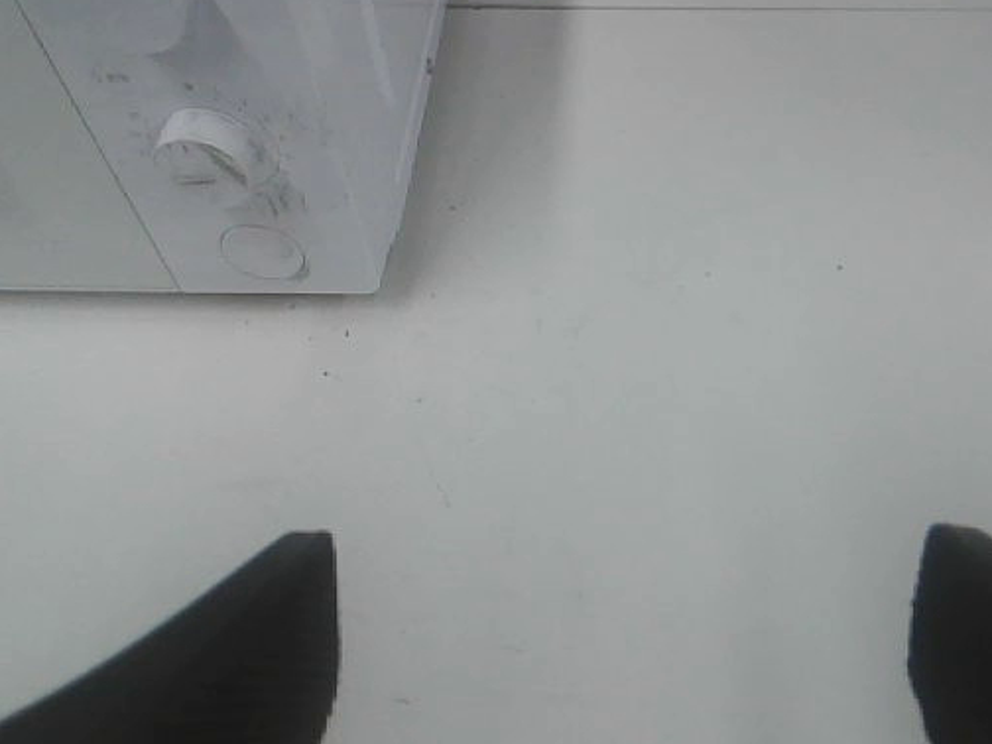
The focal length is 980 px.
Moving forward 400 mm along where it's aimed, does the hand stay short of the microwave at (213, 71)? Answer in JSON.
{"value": false}
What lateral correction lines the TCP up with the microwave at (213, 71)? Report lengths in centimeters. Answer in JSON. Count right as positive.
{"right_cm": -14.3}
